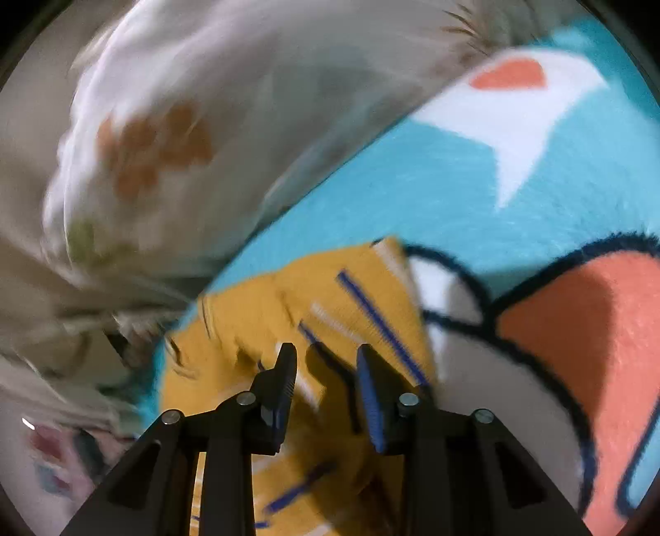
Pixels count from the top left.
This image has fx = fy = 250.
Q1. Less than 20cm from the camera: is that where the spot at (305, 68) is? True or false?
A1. True.

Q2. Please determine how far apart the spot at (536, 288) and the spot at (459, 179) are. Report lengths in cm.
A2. 6.6cm.

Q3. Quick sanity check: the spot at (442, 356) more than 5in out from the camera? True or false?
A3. False.

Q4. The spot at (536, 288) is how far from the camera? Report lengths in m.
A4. 0.078m.

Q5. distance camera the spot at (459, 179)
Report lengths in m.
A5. 0.110m.

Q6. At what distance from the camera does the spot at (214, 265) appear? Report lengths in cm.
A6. 26.2cm.

